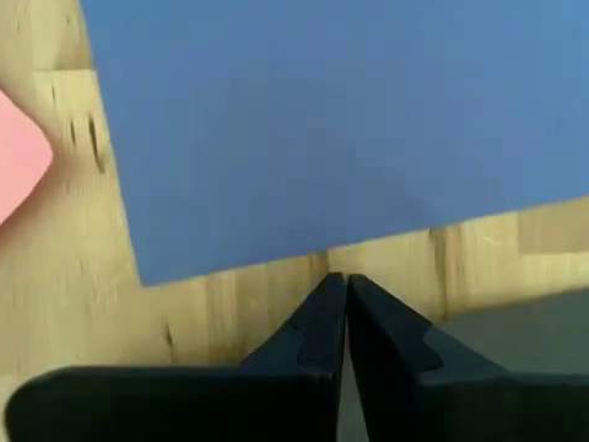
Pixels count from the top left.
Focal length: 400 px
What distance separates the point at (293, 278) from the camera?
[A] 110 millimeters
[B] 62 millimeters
A

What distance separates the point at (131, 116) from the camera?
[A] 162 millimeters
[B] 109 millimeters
B

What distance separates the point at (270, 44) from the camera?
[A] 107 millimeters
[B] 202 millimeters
A

